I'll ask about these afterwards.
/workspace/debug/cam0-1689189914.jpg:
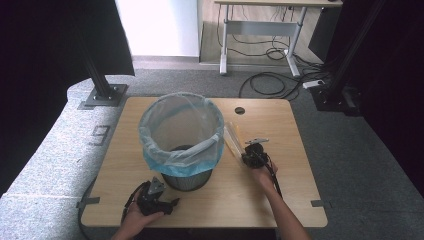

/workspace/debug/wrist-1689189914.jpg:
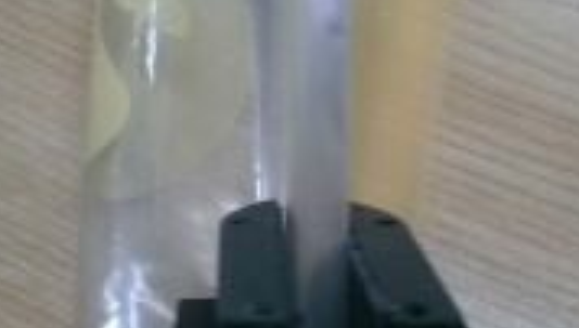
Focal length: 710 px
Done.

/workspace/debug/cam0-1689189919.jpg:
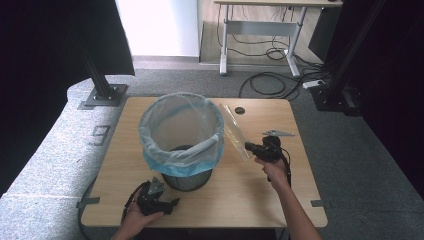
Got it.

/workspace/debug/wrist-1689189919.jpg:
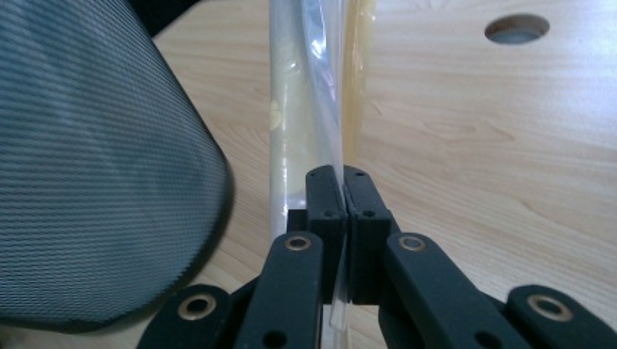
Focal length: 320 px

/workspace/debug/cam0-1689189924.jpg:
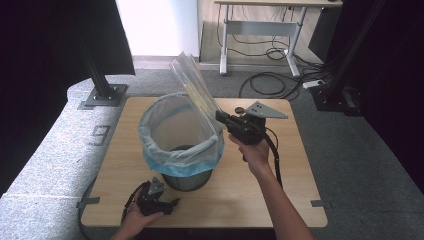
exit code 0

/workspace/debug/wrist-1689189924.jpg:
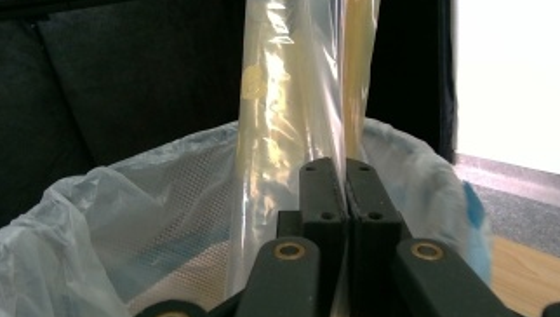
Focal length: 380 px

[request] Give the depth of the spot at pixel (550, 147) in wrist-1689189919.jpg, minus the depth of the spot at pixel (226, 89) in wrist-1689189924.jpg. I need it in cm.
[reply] -114.9 centimeters
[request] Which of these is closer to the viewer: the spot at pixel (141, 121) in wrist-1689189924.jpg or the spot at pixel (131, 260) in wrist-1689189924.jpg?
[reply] the spot at pixel (131, 260) in wrist-1689189924.jpg
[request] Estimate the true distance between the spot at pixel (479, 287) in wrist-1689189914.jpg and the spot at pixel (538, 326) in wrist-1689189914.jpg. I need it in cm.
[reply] 1.1 centimeters
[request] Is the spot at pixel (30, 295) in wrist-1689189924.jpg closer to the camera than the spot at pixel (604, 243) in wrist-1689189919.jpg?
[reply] no
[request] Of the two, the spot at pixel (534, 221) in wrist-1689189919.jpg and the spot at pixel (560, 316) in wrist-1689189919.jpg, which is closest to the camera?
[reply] the spot at pixel (560, 316) in wrist-1689189919.jpg
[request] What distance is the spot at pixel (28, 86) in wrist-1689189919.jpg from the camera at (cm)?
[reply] 12.8 centimeters
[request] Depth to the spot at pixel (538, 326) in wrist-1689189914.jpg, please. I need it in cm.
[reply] 11.2 centimeters
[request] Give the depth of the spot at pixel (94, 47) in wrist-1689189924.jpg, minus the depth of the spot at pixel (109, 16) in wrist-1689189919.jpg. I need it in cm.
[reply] 93.7 centimeters
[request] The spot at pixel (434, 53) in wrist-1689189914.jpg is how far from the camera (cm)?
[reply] 13.6 centimeters
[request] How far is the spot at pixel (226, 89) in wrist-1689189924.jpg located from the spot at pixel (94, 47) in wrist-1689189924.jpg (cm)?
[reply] 42.6 centimeters
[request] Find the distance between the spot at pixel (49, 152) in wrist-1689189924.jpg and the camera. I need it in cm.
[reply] 112.2 centimeters
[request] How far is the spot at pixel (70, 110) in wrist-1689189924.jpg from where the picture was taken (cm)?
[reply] 111.9 centimeters
